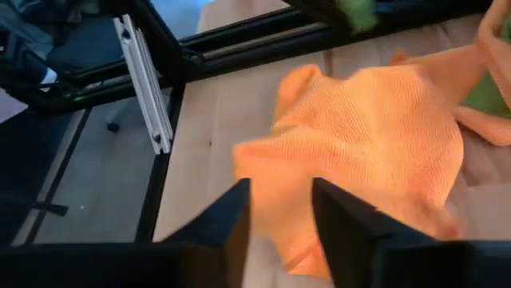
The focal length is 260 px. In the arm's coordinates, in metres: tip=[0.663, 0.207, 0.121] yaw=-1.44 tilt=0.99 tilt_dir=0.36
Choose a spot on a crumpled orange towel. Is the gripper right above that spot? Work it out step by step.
Crumpled orange towel: pixel (375, 144)
Going straight down, the gripper lands at: (324, 248)
Error right in the image ≈ 0.051 m
Error up in the image ≈ 0.060 m
Image right, in the arm's axes = (cos(yaw), sin(yaw)) = (cos(-1.44), sin(-1.44)) = (0.130, -0.991)
Image up, in the arm's axes = (-sin(yaw), cos(yaw)) = (0.991, 0.130)
Move = error right · image right + error up · image up = 0.051 · (0.130, -0.991) + 0.060 · (0.991, 0.130) = (0.066, -0.043) m
Goal = tip + move = (0.663, 0.207) + (0.066, -0.043) = (0.729, 0.164) m
Length of the move = √(0.066² + (-0.043)²) = 0.079 m
Lined up (within 0.02 m)? 0.079 ≥ 0.02, so no
